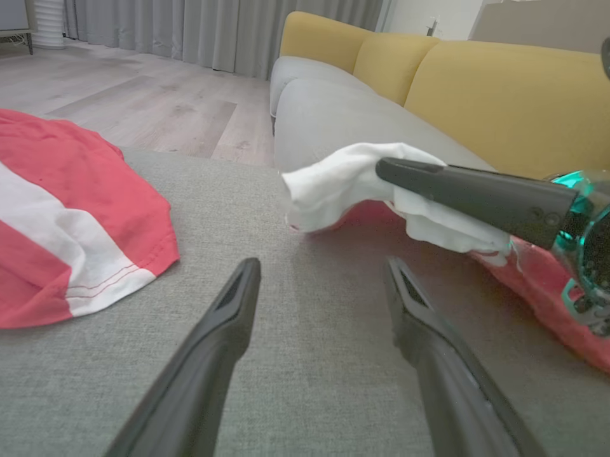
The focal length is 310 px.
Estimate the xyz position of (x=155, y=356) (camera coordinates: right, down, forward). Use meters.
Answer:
(-0.074, 0.063, 0.152)

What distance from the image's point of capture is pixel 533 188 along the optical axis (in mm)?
115

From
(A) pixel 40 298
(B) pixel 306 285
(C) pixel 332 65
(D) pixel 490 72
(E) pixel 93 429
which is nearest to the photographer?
(E) pixel 93 429

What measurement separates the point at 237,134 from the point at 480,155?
117.3cm

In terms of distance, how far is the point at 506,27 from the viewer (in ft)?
4.513

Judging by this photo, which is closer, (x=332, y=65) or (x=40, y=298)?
(x=40, y=298)

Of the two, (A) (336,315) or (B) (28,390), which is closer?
(B) (28,390)

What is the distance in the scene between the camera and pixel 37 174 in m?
0.212

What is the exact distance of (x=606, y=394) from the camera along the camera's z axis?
0.599 feet

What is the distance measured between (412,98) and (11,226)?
1615 mm

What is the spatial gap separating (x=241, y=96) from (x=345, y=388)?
100.50 inches

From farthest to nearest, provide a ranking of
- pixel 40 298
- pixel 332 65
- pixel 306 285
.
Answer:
1. pixel 332 65
2. pixel 306 285
3. pixel 40 298

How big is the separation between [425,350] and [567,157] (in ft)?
2.766

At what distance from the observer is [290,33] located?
247.8 centimetres

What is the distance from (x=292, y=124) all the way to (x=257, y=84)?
245.8 centimetres

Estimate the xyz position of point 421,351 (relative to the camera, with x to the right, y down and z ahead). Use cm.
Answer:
(2.9, 3.1, 7.4)

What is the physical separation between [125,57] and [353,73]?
1949 mm

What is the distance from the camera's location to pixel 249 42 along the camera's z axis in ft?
10.480

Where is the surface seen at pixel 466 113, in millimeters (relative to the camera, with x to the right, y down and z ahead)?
(558, -396, 1055)

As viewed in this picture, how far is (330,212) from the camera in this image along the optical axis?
0.160m

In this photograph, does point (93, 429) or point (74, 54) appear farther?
point (74, 54)

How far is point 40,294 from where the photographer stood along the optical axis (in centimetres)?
15.4

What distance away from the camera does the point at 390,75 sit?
1.762 m
